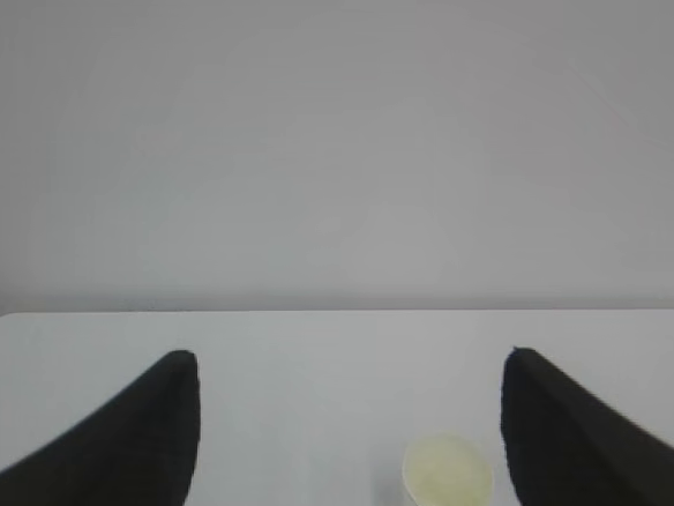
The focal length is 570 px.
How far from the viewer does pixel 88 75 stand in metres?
0.515

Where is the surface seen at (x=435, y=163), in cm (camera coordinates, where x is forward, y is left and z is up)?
(59.1, -10.3, 9.4)

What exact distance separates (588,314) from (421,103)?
356 millimetres

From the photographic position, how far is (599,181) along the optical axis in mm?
613

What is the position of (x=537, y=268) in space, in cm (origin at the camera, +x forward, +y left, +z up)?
(69.3, -24.4, -1.9)

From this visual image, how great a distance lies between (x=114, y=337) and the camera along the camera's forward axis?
2.117 feet

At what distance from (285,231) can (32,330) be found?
0.999ft

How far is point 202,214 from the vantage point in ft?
2.057

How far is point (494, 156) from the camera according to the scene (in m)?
0.588

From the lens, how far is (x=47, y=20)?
19.00 inches

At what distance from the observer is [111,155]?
57.2 cm

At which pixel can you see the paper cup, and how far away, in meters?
(448, 482), 0.454 meters

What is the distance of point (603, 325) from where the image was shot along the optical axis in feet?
2.275

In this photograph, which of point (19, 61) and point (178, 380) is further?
point (19, 61)

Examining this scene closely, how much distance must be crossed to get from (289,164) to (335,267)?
0.154 metres

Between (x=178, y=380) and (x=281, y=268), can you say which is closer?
(x=178, y=380)

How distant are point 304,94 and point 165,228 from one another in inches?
8.91
